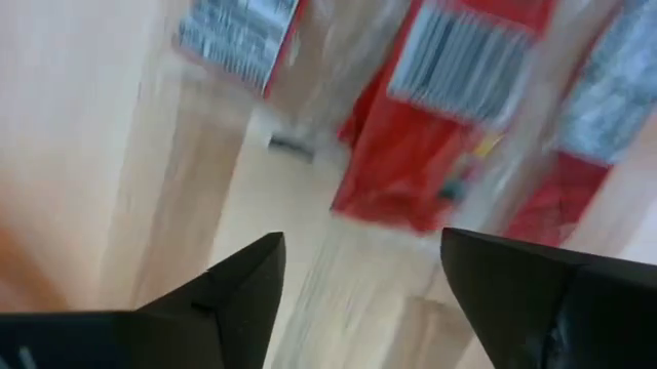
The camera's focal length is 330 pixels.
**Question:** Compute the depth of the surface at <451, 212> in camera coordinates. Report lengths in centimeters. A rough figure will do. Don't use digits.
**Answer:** Fifteen centimetres

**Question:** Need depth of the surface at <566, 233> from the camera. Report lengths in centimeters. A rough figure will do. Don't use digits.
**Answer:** Fifteen centimetres

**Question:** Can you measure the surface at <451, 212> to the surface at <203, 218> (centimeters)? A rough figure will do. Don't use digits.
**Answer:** Twelve centimetres

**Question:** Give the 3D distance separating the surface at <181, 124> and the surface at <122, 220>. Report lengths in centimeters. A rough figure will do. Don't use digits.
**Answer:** Six centimetres

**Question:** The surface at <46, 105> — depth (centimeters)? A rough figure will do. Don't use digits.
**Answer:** Sixteen centimetres

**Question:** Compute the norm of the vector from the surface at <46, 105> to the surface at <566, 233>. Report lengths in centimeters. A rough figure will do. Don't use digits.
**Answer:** Twenty-five centimetres

